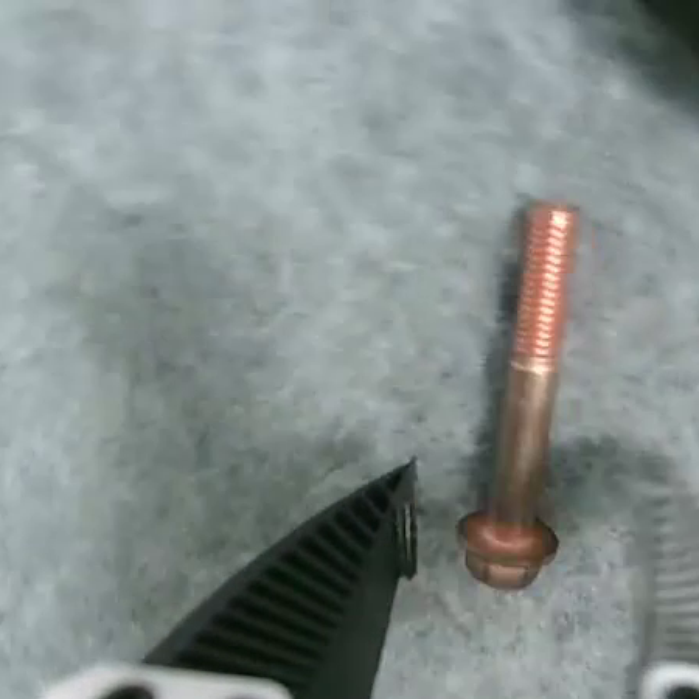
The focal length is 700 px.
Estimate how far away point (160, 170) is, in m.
0.15
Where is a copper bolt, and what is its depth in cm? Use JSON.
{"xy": [524, 398], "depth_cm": 13.4}
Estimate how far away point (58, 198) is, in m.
0.16
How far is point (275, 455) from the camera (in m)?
0.17
